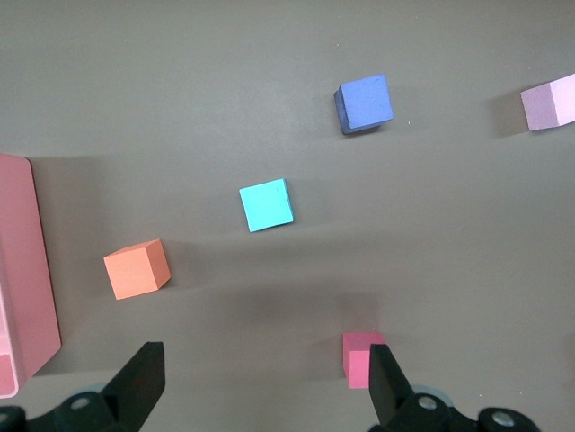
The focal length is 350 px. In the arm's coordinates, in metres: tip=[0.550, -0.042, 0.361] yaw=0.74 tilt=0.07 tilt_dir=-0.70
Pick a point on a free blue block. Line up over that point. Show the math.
Free blue block: at (266, 200)
Going straight down, the gripper lands at: (281, 222)
Gap right in the image: about -0.018 m
Gap up in the image: about 0.041 m
Image right, in the arm's axes = (cos(yaw), sin(yaw)) = (cos(0.74), sin(0.74)) = (0.738, 0.674)
Image up, in the arm's axes = (-sin(yaw), cos(yaw)) = (-0.674, 0.738)
Move = gap right * image right + gap up * image up = -0.018 * (0.738, 0.674) + 0.041 * (-0.674, 0.738) = (-0.041, 0.018) m
Goal = tip + move = (0.550, -0.042) + (-0.041, 0.018) = (0.509, -0.024) m
Distance to move = sqrt((-0.041)^2 + 0.018^2) = 0.045 m
Lined up already (within 0.02 m)? 0.045 >= 0.02, so no
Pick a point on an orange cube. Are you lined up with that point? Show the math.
Orange cube: at (138, 270)
Going straight down, the gripper lands at: (281, 222)
Gap right in the image: about -0.194 m
Gap up in the image: about -0.051 m
Image right, in the arm's axes = (cos(yaw), sin(yaw)) = (cos(0.74), sin(0.74)) = (0.738, 0.674)
Image up, in the arm's axes = (-sin(yaw), cos(yaw)) = (-0.674, 0.738)
Move = gap right * image right + gap up * image up = -0.194 * (0.738, 0.674) + (-0.051) * (-0.674, 0.738) = (-0.109, -0.168) m
Goal = tip + move = (0.550, -0.042) + (-0.109, -0.168) = (0.441, -0.210) m
Distance to move = sqrt((-0.109)^2 + (-0.168)^2) = 0.200 m
Lined up (within 0.02 m)? 0.200 >= 0.02, so no
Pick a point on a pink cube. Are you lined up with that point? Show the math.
Pink cube: at (356, 342)
Going straight down, the gripper lands at: (281, 222)
Gap right in the image: about 0.110 m
Gap up in the image: about -0.180 m
Image right, in the arm's axes = (cos(yaw), sin(yaw)) = (cos(0.74), sin(0.74)) = (0.738, 0.674)
Image up, in the arm's axes = (-sin(yaw), cos(yaw)) = (-0.674, 0.738)
Move = gap right * image right + gap up * image up = 0.110 * (0.738, 0.674) + (-0.180) * (-0.674, 0.738) = (0.203, -0.059) m
Goal = tip + move = (0.550, -0.042) + (0.203, -0.059) = (0.753, -0.101) m
Distance to move = sqrt(0.203^2 + (-0.059)^2) = 0.211 m
Lined up (within 0.02 m)? 0.211 >= 0.02, so no
